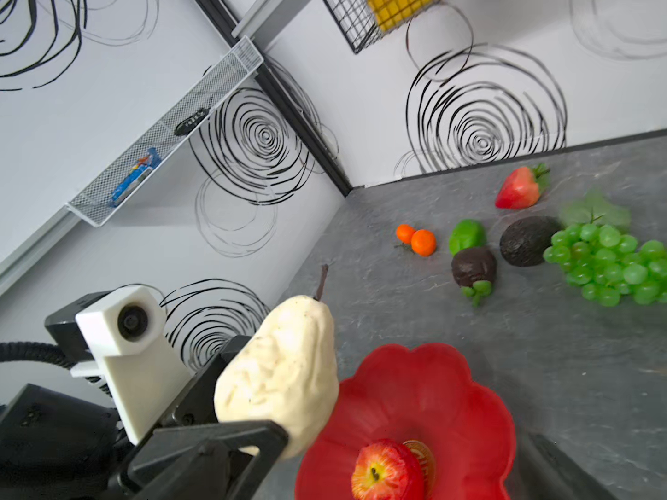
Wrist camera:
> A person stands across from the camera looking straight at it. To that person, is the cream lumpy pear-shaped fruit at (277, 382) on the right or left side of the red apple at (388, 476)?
Right
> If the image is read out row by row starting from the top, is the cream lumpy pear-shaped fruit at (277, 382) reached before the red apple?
Yes
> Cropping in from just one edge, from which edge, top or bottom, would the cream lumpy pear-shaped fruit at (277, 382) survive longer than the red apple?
Bottom
